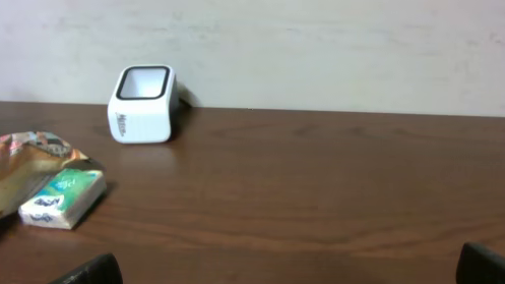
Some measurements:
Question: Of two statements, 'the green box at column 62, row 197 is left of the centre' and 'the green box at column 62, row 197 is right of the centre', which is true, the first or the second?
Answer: the first

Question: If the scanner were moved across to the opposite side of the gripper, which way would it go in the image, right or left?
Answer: right

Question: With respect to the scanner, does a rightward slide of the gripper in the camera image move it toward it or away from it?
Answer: away from it

